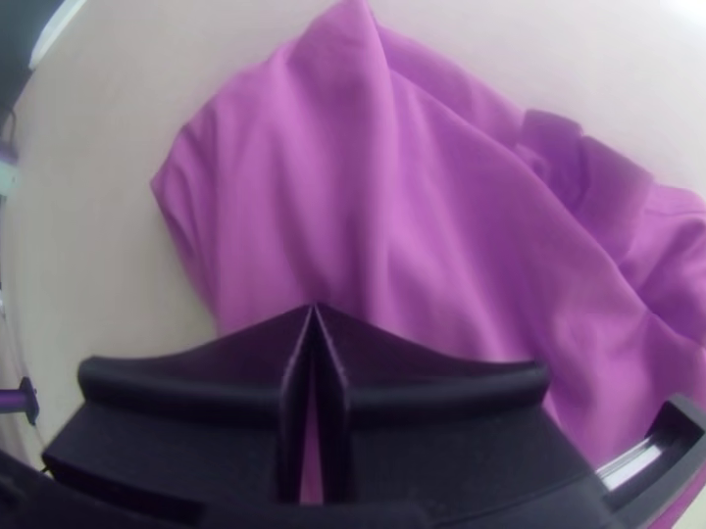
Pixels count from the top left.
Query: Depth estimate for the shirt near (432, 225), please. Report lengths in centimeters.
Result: 10.5
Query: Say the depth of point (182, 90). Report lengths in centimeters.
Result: 18.9
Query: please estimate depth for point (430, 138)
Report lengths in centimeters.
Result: 11.9
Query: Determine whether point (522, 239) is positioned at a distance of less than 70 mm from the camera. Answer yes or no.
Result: No
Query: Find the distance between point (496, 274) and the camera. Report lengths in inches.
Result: 3.9
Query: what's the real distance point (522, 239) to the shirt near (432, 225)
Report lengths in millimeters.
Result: 29
